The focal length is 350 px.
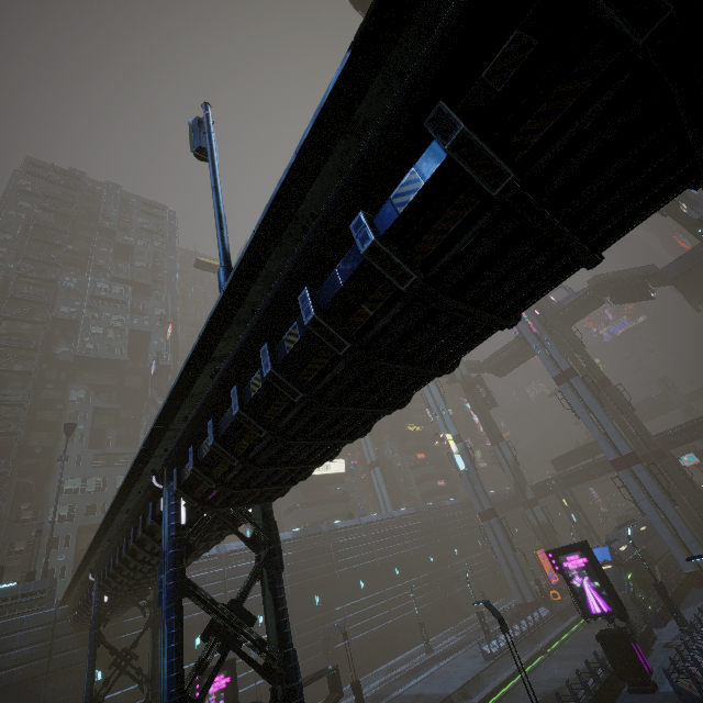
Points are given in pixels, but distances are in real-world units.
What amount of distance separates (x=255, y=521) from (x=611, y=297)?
169 ft

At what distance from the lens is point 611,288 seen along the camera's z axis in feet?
147

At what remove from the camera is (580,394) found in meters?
34.7

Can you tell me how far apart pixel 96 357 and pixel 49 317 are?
10326mm

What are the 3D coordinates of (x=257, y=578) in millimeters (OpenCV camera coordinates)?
(-2674, 6458, 10008)

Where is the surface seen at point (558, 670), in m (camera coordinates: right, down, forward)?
(14.24, 21.94, 24.17)

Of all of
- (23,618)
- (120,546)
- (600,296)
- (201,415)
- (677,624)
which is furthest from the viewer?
(600,296)

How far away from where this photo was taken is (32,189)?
203ft

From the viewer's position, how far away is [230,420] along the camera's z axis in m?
6.86

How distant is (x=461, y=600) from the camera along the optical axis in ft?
151

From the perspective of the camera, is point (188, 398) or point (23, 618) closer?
point (188, 398)

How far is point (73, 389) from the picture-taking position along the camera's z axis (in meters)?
47.0

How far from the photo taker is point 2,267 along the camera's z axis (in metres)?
49.5

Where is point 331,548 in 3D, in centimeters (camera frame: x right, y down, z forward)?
(-230, 2230, 3975)

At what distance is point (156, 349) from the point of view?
54.1 meters

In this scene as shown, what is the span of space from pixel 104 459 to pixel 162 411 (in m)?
47.6

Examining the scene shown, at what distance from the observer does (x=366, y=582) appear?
131 feet

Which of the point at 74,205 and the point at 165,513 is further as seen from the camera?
the point at 74,205

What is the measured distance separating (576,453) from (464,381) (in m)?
20.2

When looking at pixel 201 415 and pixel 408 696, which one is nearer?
pixel 201 415

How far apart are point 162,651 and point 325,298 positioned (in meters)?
9.08

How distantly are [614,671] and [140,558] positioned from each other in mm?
21963

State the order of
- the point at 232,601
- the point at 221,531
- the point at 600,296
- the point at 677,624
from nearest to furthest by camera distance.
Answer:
1. the point at 232,601
2. the point at 221,531
3. the point at 677,624
4. the point at 600,296
